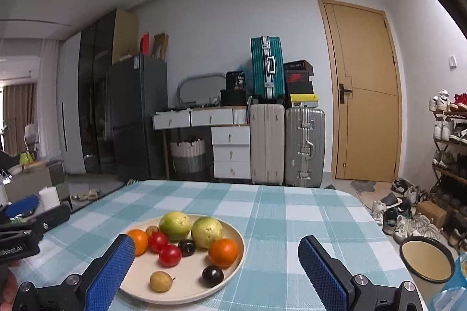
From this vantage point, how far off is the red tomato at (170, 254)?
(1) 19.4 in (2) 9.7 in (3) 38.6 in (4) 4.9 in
(2)
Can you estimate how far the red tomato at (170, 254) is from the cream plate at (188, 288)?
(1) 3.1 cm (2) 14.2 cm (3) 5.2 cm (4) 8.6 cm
(3)
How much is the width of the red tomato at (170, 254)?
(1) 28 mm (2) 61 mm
(1)
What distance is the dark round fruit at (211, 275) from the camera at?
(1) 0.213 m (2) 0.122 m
(1)
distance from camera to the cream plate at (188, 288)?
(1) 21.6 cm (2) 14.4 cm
(1)
